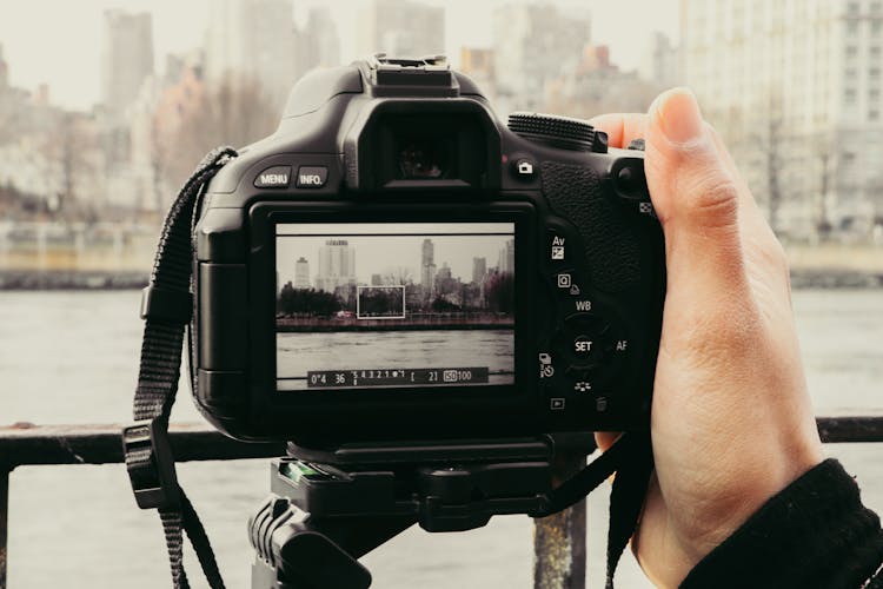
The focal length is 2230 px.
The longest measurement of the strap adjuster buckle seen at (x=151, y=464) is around 2 cm.
